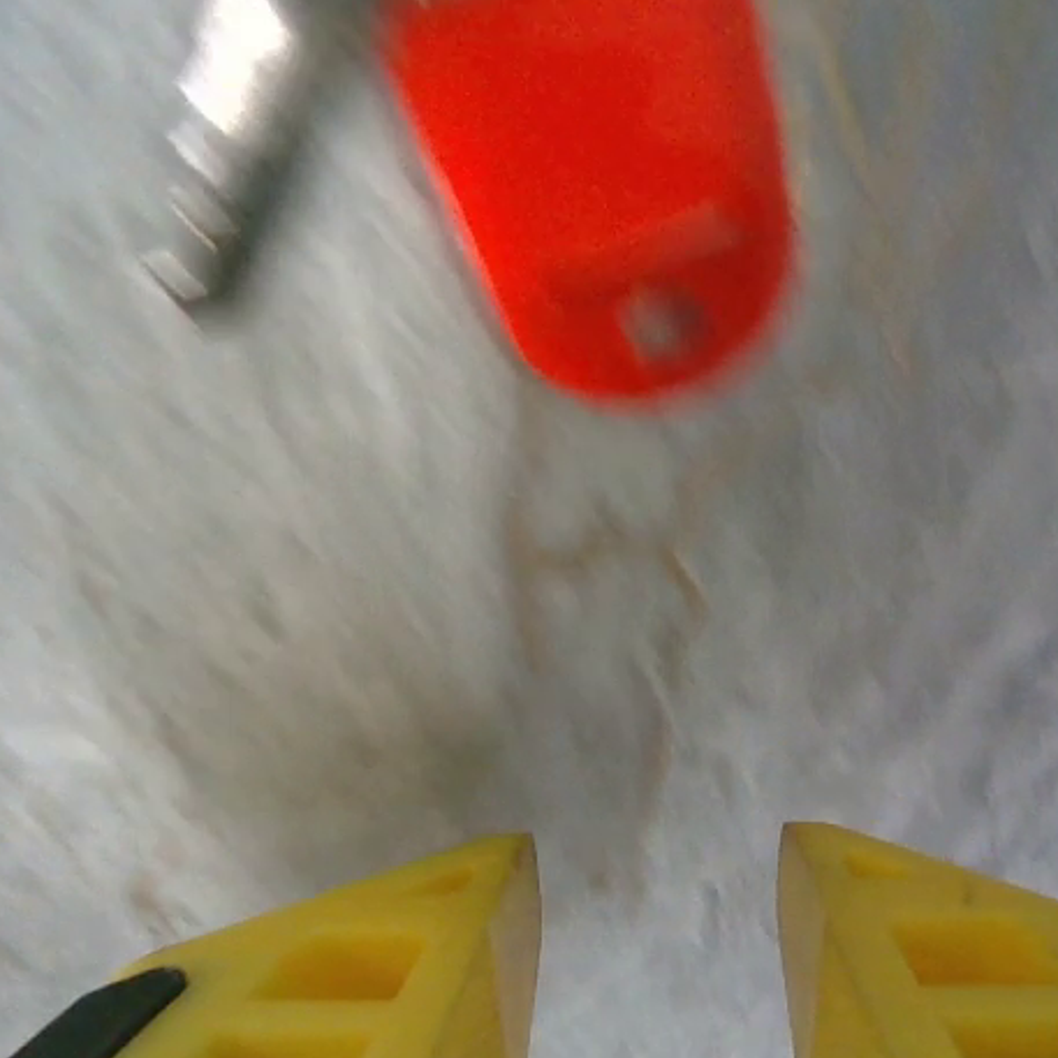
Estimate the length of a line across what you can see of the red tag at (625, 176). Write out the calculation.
True span ≈ 2.3 cm
Edge pixels: (454, 209), (779, 148)
Apparent span = √((779 − 454)² + (209 − 148)²) = 331 px
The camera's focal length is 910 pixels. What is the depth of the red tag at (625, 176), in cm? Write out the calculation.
Depth = focal length × true span / apparent span = 910 × 2.3 / 331 = 6.3 cm
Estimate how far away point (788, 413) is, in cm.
7.9
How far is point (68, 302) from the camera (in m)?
0.054
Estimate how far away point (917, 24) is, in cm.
6.4
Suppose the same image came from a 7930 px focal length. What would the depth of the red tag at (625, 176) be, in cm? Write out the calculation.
Depth = focal length × true span / apparent span = 7930 × 2.3 / 331 = 55.1 cm
